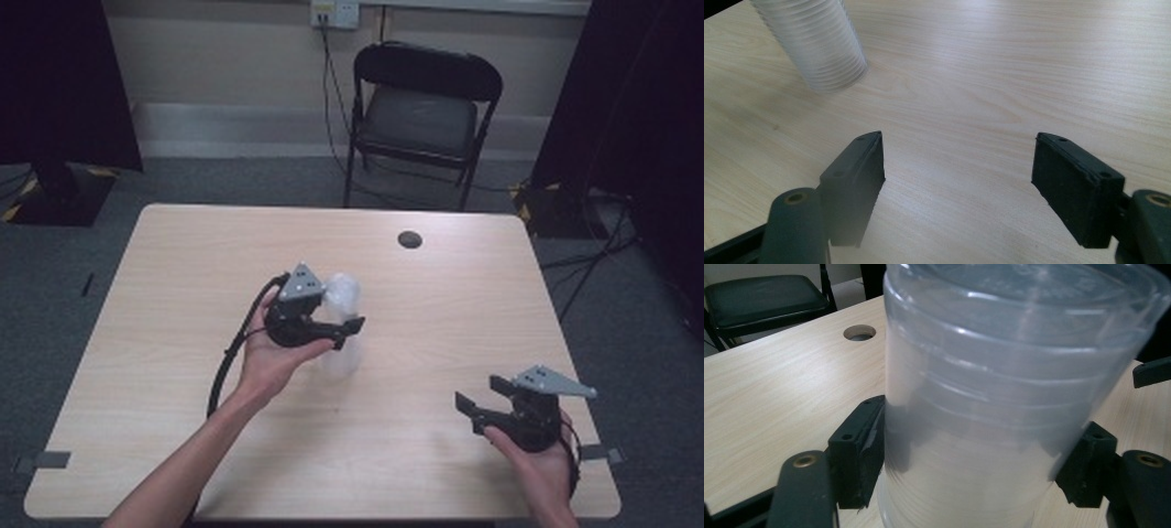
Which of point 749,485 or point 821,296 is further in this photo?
point 821,296

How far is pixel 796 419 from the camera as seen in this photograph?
0.25 m

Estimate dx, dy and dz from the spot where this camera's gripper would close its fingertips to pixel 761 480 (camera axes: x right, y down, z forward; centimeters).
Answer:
(-15.8, 6.4, 8.7)

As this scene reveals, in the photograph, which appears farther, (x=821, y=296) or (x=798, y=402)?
(x=821, y=296)

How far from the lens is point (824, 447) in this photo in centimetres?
22.6

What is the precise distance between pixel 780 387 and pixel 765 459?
0.10 m

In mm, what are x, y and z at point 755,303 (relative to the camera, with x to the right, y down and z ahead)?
(-692, -356, 904)

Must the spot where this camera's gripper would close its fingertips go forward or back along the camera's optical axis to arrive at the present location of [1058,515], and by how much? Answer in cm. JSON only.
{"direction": "forward", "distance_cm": 8.4}

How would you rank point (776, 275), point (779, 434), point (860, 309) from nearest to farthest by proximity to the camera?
point (779, 434)
point (860, 309)
point (776, 275)

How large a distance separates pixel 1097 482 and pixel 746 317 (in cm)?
109.9

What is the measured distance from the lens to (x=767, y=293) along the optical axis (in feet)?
3.17

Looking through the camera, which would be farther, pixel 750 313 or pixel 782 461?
pixel 750 313

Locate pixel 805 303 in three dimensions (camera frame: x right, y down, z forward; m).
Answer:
(-0.522, -0.365, 0.940)

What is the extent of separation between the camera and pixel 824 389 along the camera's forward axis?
0.28 meters

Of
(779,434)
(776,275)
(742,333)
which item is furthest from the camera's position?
(776,275)

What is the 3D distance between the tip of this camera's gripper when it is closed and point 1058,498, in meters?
0.16

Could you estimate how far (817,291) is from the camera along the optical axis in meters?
1.03

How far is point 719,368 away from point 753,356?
3.7cm

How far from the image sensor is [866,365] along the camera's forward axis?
0.32 metres

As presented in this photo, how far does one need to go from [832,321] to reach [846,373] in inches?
5.60

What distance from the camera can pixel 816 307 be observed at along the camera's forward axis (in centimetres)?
96.1

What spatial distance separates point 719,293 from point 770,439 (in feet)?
3.55

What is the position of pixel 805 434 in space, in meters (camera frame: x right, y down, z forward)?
(-0.131, 0.037, 0.235)

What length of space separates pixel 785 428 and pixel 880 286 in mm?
1283

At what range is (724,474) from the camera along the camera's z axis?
20.1cm

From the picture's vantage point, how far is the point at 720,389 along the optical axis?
0.27m

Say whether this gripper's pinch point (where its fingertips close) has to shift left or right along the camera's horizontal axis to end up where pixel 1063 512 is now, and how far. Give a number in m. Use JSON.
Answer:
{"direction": "right", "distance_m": 0.097}
